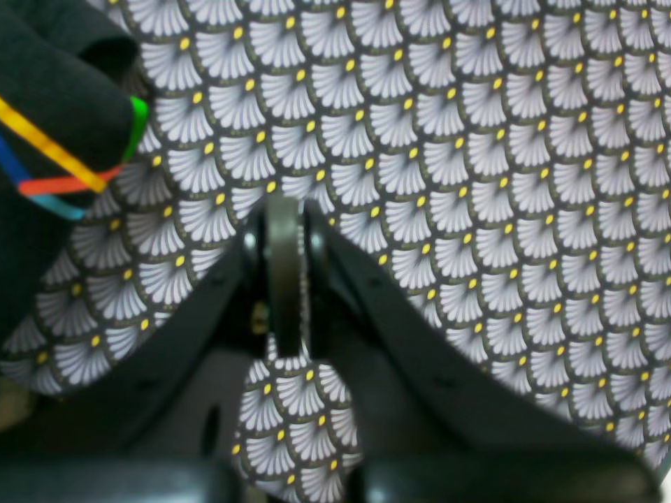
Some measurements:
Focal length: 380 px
The spot at (655, 315) is at a depth of 0.271 m.
Of the spot at (279, 144) and the spot at (603, 323), the more distant from the viewpoint is the spot at (603, 323).
The Euclidean distance from the spot at (314, 467) to the spot at (565, 175) measures 0.231 m.
By my estimate, the spot at (511, 350) is 0.250 m from the camera.
From the viewpoint of this photo, the spot at (445, 263) is 0.233 m away.
The distance from the camera to the spot at (314, 467) is 0.225 m.
